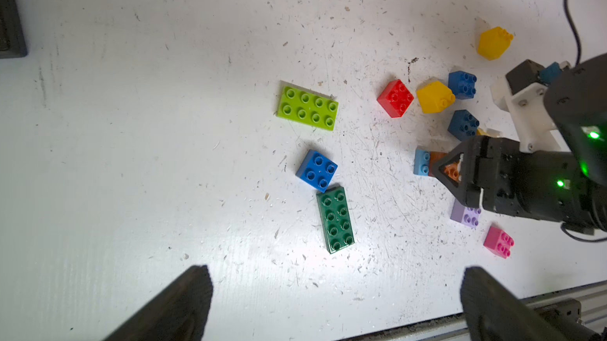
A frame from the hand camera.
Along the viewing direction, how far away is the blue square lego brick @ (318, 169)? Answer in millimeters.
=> 273 mm.
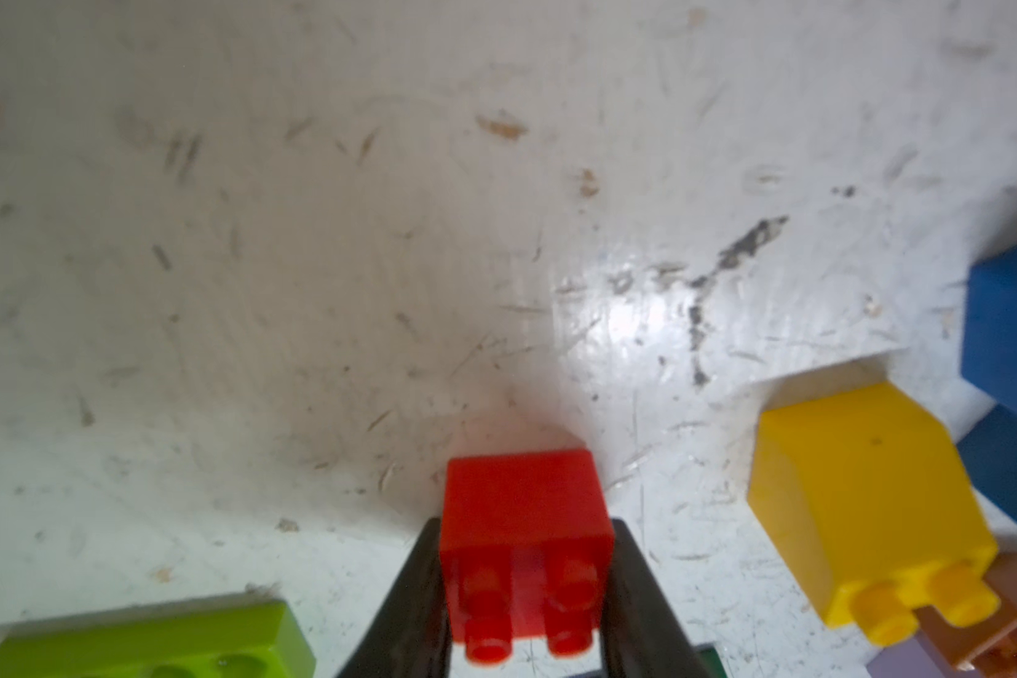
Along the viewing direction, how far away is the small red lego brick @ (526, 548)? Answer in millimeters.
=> 73 mm.
